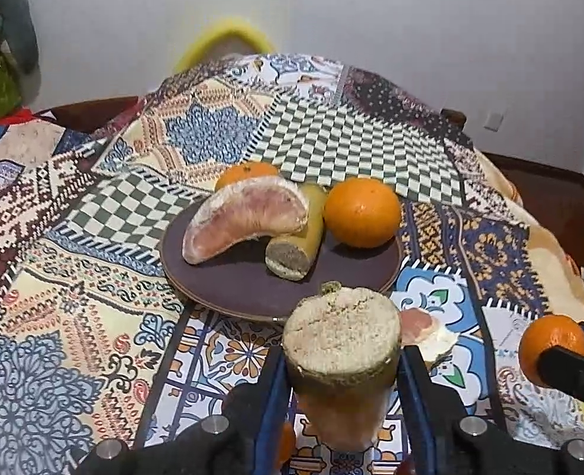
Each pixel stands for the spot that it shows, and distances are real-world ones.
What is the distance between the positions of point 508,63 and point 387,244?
1.586 m

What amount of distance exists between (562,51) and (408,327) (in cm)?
185.1

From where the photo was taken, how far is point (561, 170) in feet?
5.758

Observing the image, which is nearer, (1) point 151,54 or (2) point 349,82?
(2) point 349,82

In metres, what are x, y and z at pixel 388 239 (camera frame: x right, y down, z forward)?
(0.083, 0.001, 0.305)

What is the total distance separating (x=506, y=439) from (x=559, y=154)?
2.279 m

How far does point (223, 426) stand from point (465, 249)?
0.311 metres

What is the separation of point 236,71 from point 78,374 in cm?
48.8

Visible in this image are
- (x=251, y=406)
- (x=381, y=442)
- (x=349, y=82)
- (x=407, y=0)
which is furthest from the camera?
(x=407, y=0)

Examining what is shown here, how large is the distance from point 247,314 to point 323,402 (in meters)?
0.125

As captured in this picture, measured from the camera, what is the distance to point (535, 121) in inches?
60.47

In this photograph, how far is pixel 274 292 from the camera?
0.261m

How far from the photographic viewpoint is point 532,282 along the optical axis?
1.012ft

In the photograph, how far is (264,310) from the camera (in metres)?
0.237

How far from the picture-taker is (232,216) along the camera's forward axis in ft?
0.885

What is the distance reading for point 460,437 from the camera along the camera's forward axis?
66 millimetres

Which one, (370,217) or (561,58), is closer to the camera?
(370,217)

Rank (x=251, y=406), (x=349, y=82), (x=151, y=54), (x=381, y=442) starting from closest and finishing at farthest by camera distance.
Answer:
(x=251, y=406), (x=381, y=442), (x=349, y=82), (x=151, y=54)

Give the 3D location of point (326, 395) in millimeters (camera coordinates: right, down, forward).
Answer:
(9, 45, 96)

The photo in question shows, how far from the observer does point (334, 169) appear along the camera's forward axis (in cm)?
42.1

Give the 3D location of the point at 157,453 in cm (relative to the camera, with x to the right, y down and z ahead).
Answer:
(-3.3, 4.8, 6.9)

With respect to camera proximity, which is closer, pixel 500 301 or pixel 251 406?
pixel 251 406

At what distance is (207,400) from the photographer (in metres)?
0.200
